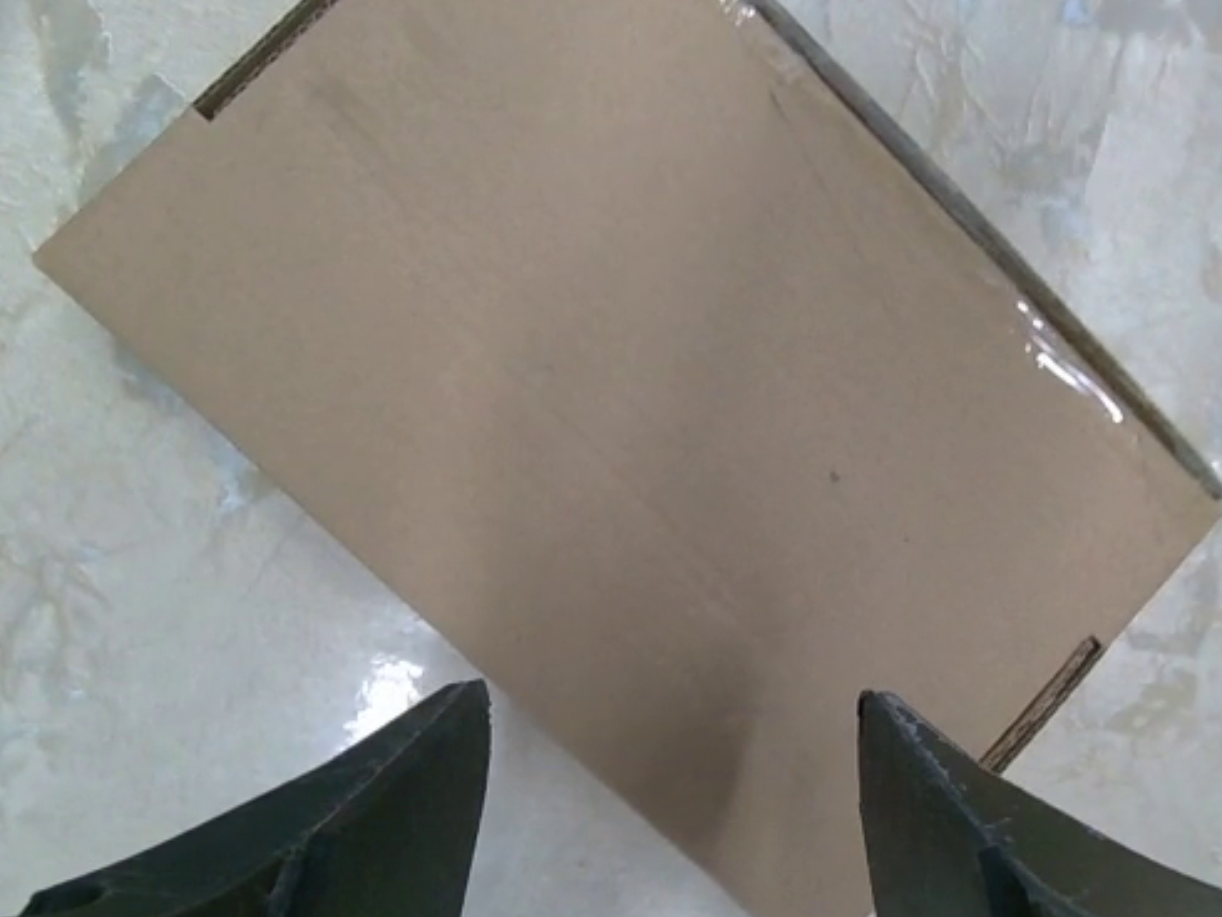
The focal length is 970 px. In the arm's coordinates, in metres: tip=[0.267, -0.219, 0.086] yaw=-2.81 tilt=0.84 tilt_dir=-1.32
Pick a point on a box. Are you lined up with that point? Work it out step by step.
Box: pixel (535, 254)
Going straight down, the gripper lands at: (660, 675)
Offset right in the picture ≈ -0.024 m
Offset up in the picture ≈ 0.080 m
Picture right, in the arm's axes = (cos(yaw), sin(yaw)) = (cos(-2.81), sin(-2.81)) = (-0.946, -0.326)
Picture up, in the arm's axes = (-sin(yaw), cos(yaw)) = (0.326, -0.946)
Move = offset right × picture right + offset up × picture up = -0.024 × (-0.946, -0.326) + 0.080 × (0.326, -0.946) = (0.049, -0.068) m
New position = tip + move = (0.267, -0.219) + (0.049, -0.068) = (0.316, -0.287) m
Distance to move = √(0.049² + (-0.068)²) = 0.084 m
Lined up (within 0.02 m)? 0.084 ≥ 0.02, so no
